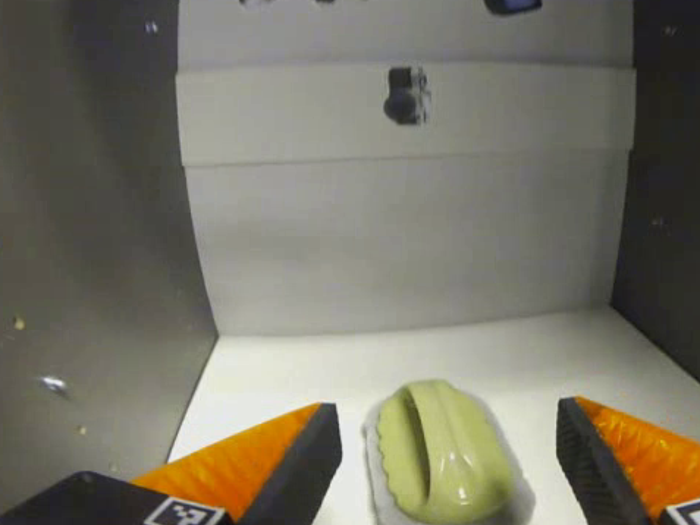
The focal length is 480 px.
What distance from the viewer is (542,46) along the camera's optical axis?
0.29 meters

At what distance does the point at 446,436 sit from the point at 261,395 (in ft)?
0.52

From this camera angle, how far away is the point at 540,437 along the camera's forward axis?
254 mm

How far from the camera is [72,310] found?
0.620 feet

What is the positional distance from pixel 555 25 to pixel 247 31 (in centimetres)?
23.4

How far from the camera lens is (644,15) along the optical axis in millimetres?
258

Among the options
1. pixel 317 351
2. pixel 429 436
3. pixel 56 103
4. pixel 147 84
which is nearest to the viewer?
pixel 56 103

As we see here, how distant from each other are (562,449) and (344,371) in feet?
0.74

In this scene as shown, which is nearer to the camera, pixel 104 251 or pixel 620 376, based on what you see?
pixel 104 251

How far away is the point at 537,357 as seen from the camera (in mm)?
337

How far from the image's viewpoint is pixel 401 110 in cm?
31.6

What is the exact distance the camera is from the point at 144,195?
275mm

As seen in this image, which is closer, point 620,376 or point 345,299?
point 620,376

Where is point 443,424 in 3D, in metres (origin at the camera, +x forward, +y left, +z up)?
(0.220, -0.042, -0.094)

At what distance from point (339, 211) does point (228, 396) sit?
0.585ft

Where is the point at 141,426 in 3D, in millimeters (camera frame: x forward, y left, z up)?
(234, 121, -108)

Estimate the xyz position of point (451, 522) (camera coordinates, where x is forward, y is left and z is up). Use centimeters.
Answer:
(18.4, -3.8, -13.9)

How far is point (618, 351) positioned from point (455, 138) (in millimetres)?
230

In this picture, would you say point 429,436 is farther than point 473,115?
No

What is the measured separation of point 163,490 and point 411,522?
0.15m

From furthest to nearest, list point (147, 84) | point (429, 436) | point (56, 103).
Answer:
point (147, 84), point (429, 436), point (56, 103)

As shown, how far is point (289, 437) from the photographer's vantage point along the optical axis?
0.14 meters

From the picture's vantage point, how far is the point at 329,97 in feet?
1.03
